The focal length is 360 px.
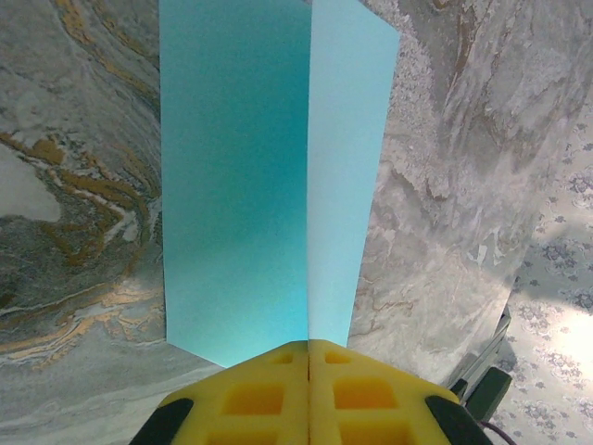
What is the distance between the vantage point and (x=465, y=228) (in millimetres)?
283

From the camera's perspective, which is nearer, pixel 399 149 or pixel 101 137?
pixel 101 137

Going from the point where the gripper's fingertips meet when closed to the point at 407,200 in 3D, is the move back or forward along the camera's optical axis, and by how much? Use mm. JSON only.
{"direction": "forward", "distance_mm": 102}

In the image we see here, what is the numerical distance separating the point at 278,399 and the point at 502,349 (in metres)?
0.718

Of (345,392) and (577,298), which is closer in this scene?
(345,392)

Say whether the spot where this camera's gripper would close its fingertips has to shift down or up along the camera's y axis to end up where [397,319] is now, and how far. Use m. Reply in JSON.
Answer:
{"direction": "down", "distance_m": 0.030}

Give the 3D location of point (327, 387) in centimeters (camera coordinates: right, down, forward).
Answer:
(0.5, 3.0, 6.6)

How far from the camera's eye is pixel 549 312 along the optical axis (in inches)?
23.37

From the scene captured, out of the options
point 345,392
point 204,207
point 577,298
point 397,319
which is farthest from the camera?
point 577,298

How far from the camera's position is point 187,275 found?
0.100m

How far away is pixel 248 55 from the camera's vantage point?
0.082 metres

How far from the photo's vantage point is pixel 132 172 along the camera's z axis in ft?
0.283

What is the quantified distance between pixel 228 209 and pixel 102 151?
3.1 centimetres

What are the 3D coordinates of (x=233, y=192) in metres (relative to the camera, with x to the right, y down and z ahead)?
(-0.017, -0.008, 0.090)

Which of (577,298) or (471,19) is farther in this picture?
(577,298)

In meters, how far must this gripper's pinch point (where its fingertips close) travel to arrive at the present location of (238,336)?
0.025

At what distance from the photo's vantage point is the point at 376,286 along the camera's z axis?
0.204 m

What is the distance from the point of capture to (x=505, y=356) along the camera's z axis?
0.652 metres

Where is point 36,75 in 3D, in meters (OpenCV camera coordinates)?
(-0.050, -0.028, 0.068)

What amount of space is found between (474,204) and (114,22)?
27.0cm

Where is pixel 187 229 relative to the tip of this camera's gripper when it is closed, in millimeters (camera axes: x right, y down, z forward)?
(-31, -33, 1)

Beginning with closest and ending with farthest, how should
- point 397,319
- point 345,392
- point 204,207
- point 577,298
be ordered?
1. point 345,392
2. point 204,207
3. point 397,319
4. point 577,298

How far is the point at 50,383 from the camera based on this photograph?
0.294 ft

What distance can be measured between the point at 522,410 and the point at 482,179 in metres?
0.588

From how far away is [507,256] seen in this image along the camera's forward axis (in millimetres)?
436

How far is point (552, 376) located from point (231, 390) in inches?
28.68

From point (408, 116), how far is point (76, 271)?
0.144 m
